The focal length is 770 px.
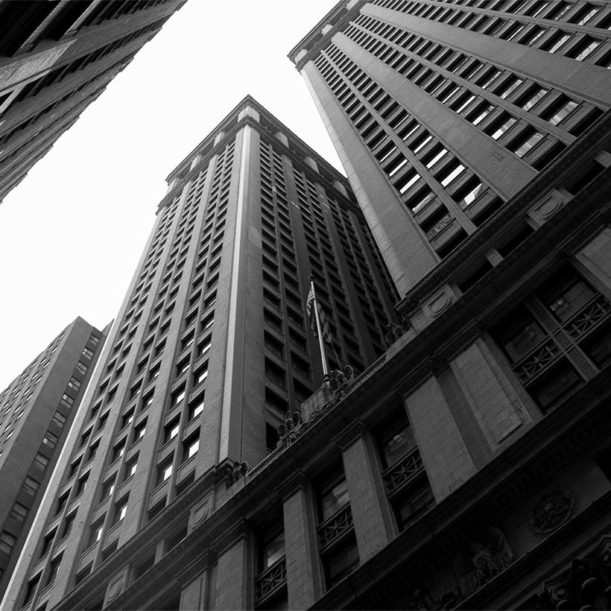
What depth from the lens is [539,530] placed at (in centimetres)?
2112

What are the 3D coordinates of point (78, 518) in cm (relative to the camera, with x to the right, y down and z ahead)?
(-1283, 1203, 4341)

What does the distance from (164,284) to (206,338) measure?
20.4 meters

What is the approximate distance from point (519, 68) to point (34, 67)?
32436 mm

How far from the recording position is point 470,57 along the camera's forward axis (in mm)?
59312

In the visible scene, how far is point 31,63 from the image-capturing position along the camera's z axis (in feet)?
101

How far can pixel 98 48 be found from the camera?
43.9 m

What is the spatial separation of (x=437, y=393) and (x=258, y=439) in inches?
524

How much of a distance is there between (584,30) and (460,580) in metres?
39.3

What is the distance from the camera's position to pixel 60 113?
49.3 meters

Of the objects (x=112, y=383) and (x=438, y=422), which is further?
(x=112, y=383)

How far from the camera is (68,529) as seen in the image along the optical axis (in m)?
44.8

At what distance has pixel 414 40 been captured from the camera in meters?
74.2

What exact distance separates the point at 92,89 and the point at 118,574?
118ft

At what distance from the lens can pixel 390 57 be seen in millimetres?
76125

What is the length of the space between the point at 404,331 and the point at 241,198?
4075 cm

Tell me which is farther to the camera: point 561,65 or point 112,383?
point 112,383

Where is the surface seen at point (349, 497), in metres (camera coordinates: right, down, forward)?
(1.60, 6.93, 27.72)

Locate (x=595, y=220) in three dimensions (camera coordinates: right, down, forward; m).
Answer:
(11.47, -3.37, 30.34)

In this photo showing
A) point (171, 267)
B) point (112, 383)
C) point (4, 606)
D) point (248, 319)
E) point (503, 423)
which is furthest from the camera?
point (171, 267)

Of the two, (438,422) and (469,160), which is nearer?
(438,422)

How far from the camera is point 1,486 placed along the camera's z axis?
68.8m

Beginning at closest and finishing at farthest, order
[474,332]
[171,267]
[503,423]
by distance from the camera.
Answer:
[503,423]
[474,332]
[171,267]
